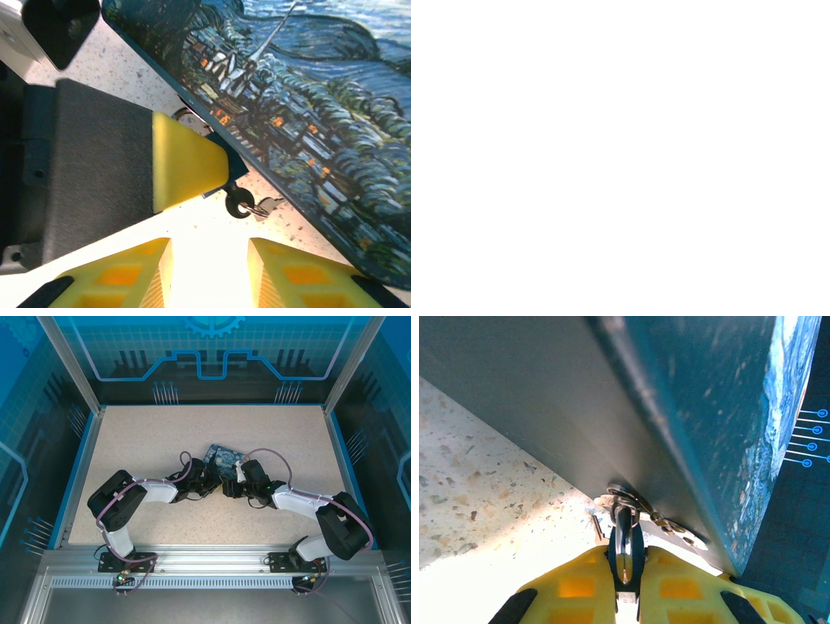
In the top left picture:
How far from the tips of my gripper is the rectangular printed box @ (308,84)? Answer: roughly 65 mm
